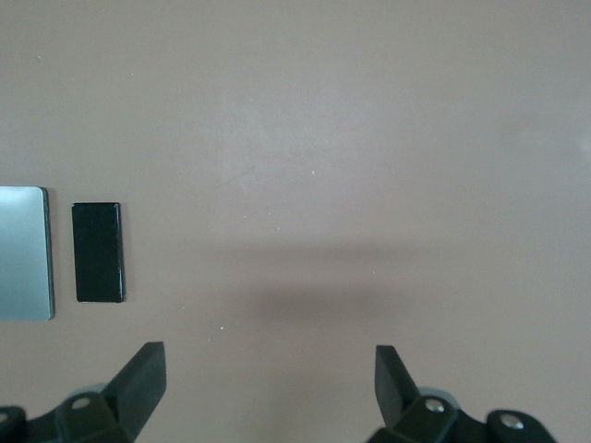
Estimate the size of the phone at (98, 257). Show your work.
True span ~ 15.4 cm
Opposite edges: (95, 203), (101, 301)
Apparent span = sqrt((101 - 95)**2 + (301 - 203)**2) = 98 px
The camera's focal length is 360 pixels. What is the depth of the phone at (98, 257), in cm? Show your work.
Distance = focal length * true span / apparent span = 360 * 15.4 / 98 = 56.6 cm
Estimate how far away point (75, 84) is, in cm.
52.9
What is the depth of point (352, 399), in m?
0.58
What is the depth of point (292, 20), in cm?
51.8
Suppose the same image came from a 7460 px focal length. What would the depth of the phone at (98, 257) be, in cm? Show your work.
Distance = focal length * true span / apparent span = 7460 * 15.4 / 98 = 1172.3 cm
